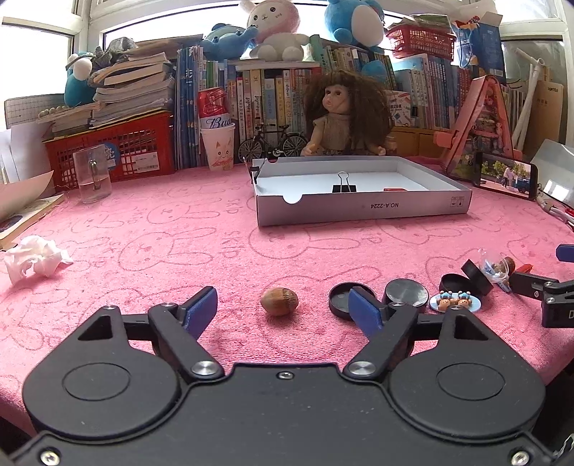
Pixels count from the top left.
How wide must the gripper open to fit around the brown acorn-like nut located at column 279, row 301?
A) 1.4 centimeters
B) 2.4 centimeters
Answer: B
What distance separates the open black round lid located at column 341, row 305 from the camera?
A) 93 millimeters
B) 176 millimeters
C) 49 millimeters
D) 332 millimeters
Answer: B
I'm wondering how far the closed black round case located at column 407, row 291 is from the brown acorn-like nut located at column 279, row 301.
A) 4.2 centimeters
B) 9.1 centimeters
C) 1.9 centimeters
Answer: B
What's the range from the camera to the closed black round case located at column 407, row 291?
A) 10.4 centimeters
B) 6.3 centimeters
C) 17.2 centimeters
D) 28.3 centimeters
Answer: C
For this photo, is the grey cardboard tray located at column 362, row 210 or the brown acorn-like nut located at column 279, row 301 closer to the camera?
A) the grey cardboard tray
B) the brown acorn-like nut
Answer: B
